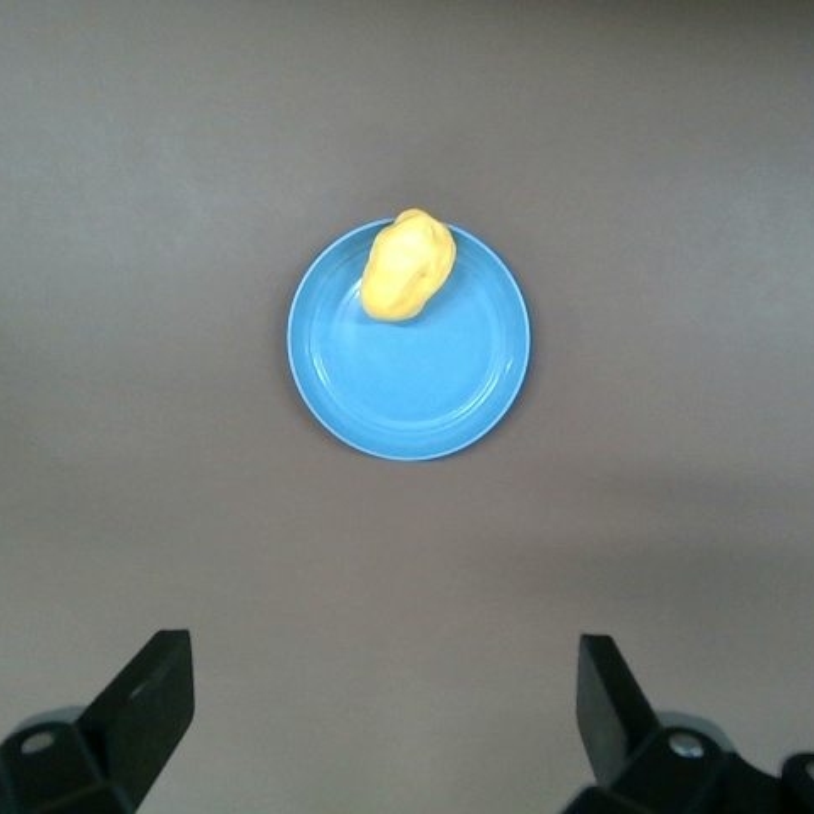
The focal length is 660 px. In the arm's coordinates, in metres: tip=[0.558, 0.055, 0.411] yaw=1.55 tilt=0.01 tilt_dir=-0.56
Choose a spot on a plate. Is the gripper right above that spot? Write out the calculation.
Plate: at (418, 389)
Spot straight below the gripper: (420, 420)
Offset right in the image: about -0.002 m
Offset up in the image: about 0.027 m
Image right, in the arm's axes = (cos(yaw), sin(yaw)) = (cos(1.55), sin(1.55)) = (0.021, 1.000)
Image up, in the arm's axes = (-sin(yaw), cos(yaw)) = (-1.000, 0.021)
Move = offset right * image right + offset up * image up = -0.002 * (0.021, 1.000) + 0.027 * (-1.000, 0.021) = (-0.027, -0.001) m
Goal = tip + move = (0.558, 0.055) + (-0.027, -0.001) = (0.531, 0.054) m
Length of the move = sqrt((-0.027)^2 + (-0.001)^2) = 0.027 m
Lined up (within 0.02 m)? 0.027 >= 0.02, so no
